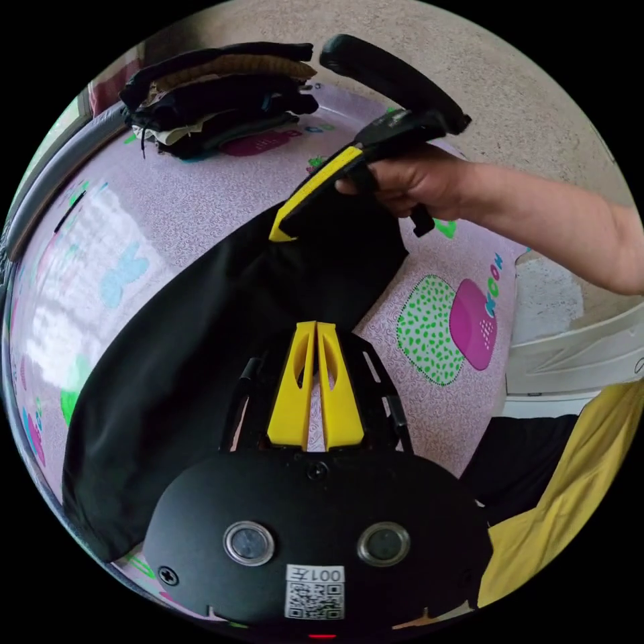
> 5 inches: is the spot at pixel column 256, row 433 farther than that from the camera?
no
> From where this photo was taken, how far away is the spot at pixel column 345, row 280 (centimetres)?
approximately 21.4 centimetres
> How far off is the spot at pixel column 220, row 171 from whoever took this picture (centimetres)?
approximately 22.8 centimetres
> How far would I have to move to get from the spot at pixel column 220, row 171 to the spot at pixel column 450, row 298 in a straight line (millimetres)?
approximately 436 millimetres
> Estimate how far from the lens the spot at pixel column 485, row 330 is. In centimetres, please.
approximately 26.2 centimetres
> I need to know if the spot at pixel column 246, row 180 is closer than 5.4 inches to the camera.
no
